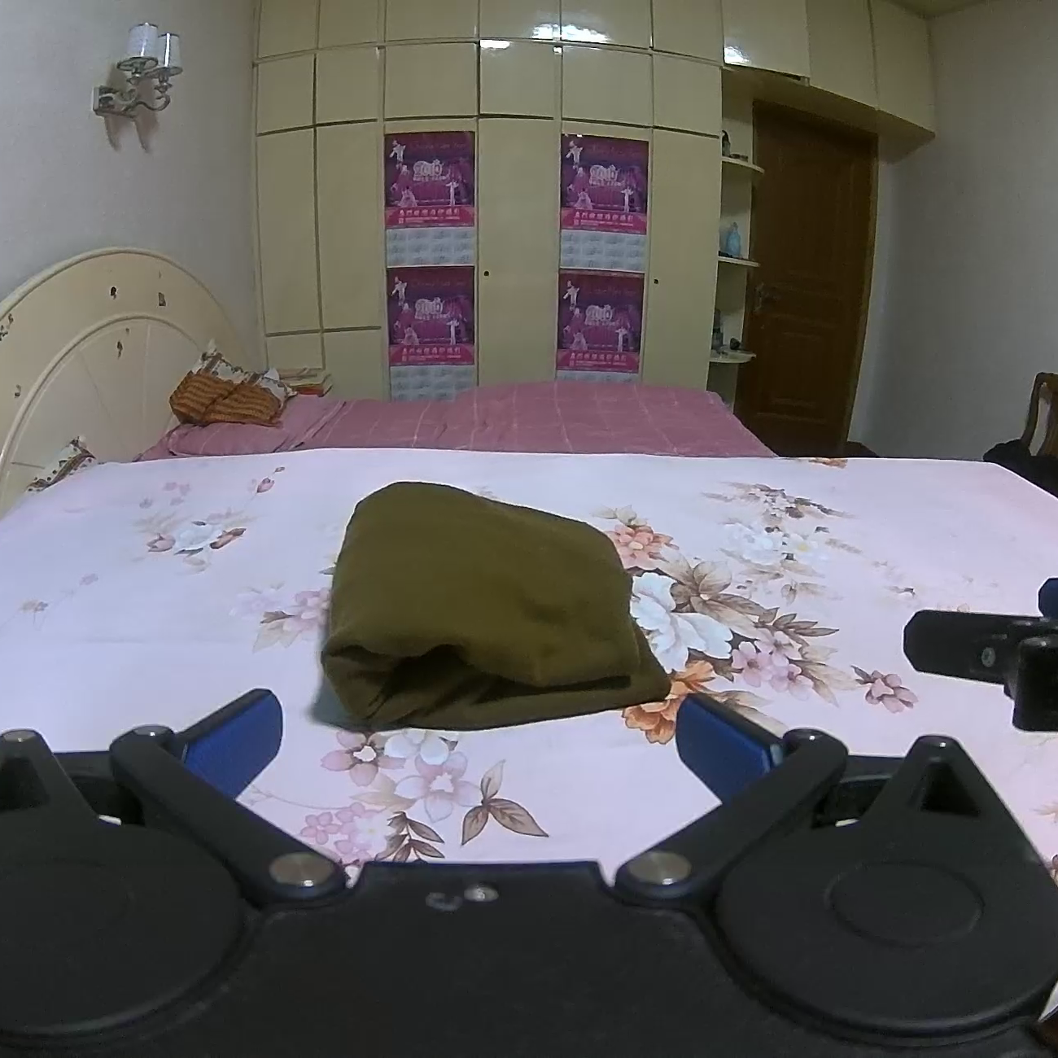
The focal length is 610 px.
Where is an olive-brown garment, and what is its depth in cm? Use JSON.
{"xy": [489, 607], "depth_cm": 39.1}
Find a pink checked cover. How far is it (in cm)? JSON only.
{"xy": [538, 420], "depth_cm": 178.5}
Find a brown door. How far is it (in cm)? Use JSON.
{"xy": [810, 286], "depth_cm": 250.3}
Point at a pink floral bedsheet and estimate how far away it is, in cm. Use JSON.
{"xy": [90, 603], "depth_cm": 47.4}
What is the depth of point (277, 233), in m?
2.168
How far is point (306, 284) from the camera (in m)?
2.296
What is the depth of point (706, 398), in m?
2.026
